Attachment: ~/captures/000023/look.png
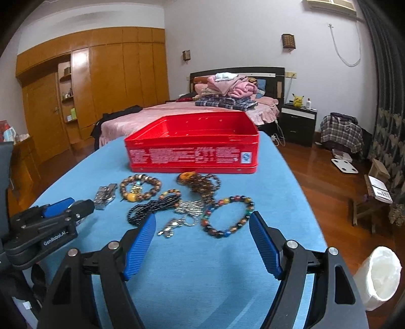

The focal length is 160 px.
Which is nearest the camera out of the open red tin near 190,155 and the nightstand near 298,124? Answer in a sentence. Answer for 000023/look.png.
That's the open red tin.
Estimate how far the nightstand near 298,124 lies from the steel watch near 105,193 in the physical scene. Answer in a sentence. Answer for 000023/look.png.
I get 2.03 m.
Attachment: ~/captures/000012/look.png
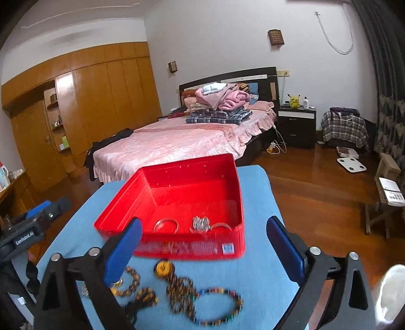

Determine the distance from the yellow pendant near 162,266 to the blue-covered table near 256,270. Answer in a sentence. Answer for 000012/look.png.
They're about 0.13 m apart.
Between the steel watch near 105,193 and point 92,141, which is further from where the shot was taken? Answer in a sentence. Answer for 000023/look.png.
That would be point 92,141.
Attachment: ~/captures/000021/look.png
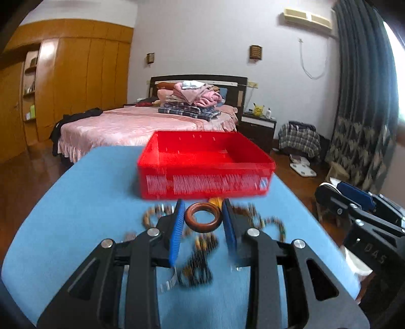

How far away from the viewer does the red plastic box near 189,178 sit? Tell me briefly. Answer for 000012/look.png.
0.40 m or so.
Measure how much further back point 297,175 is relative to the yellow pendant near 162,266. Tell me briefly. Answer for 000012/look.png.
About 1.00 m.
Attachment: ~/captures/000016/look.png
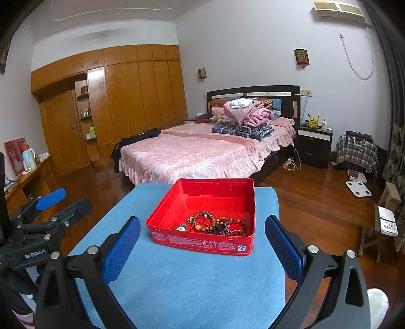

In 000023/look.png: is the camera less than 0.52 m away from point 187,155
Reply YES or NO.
YES
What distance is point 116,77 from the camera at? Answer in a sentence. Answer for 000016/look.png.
It's roughly 2.39 m from the lens.
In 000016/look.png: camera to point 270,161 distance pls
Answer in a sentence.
It's about 1.52 m away.
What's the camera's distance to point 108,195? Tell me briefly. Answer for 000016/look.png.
1.68 m or so.
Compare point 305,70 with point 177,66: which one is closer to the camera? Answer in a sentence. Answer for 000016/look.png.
I'd say point 305,70.
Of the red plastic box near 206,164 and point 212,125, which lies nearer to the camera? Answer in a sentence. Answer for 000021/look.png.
It's the red plastic box near 206,164.
